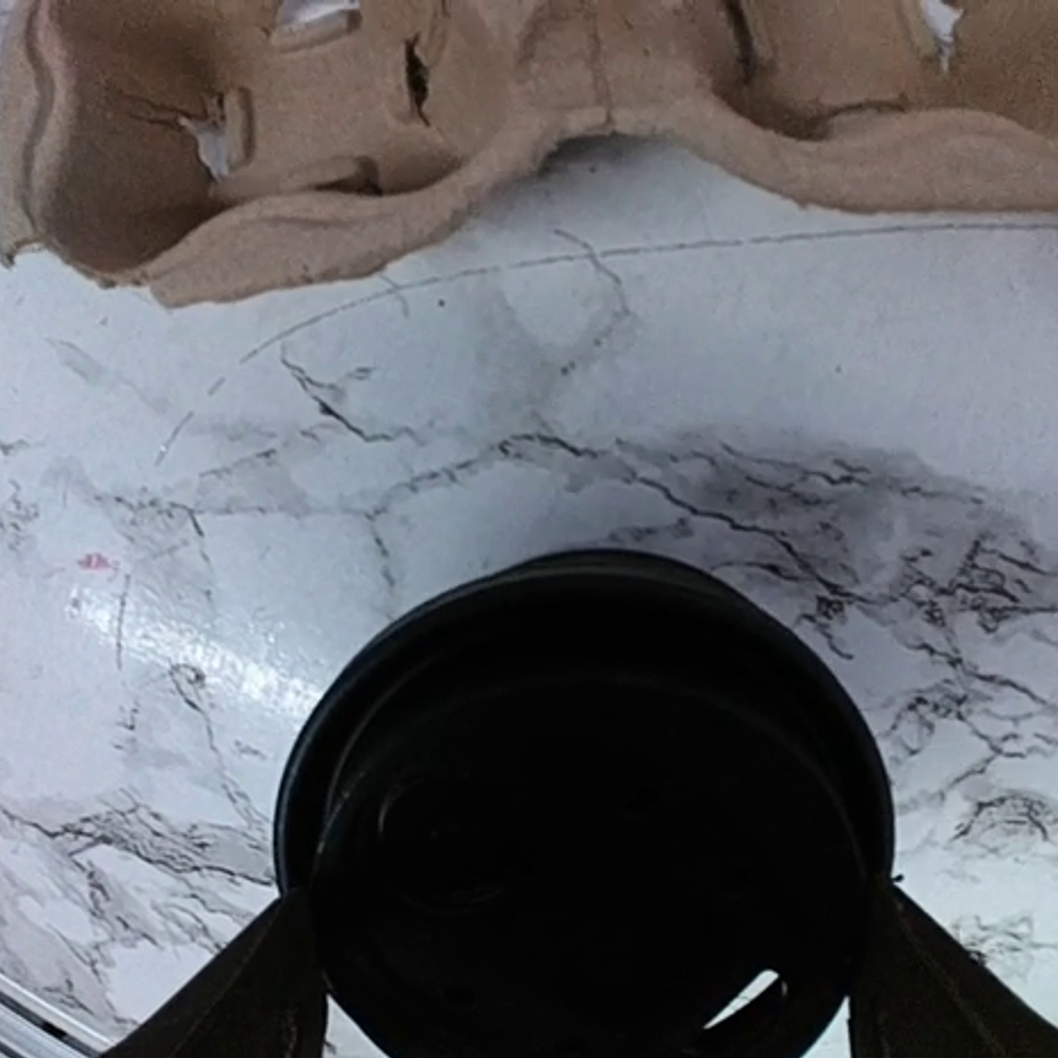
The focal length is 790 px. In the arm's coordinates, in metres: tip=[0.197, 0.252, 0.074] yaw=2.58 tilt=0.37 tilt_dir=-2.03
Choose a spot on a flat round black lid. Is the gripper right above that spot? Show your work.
Flat round black lid: pixel (587, 844)
Where the gripper would land: (588, 939)
Error right in the image ≈ 0.000 m
Error up in the image ≈ 0.017 m
Image right, in the arm's axes = (cos(yaw), sin(yaw)) = (cos(2.58), sin(2.58)) = (-0.846, 0.533)
Image up, in the arm's axes = (-sin(yaw), cos(yaw)) = (-0.533, -0.846)
Move = error right × image right + error up × image up = 0.000 × (-0.846, 0.533) + 0.017 × (-0.533, -0.846) = (-0.009, -0.014) m
New position = tip + move = (0.197, 0.252) + (-0.009, -0.014) = (0.188, 0.238) m
Distance to move = √((-0.009)² + (-0.014)²) = 0.017 m
Lined up (within 0.02 m)? 0.017 < 0.02, so yes
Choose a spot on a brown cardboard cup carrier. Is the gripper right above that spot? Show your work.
Brown cardboard cup carrier: pixel (555, 94)
Where the gripper would land: (588, 939)
Error right in the image ≈ -0.005 m
Error up in the image ≈ 0.120 m
Image right, in the arm's axes = (cos(yaw), sin(yaw)) = (cos(2.58), sin(2.58)) = (-0.846, 0.533)
Image up, in the arm's axes = (-sin(yaw), cos(yaw)) = (-0.533, -0.846)
Move = error right × image right + error up × image up = -0.005 × (-0.846, 0.533) + 0.120 × (-0.533, -0.846) = (-0.060, -0.104) m
New position = tip + move = (0.197, 0.252) + (-0.060, -0.104) = (0.137, 0.148) m
Distance to move = √((-0.060)² + (-0.104)²) = 0.120 m
Lined up (within 0.02 m)? 0.120 ≥ 0.02, so no
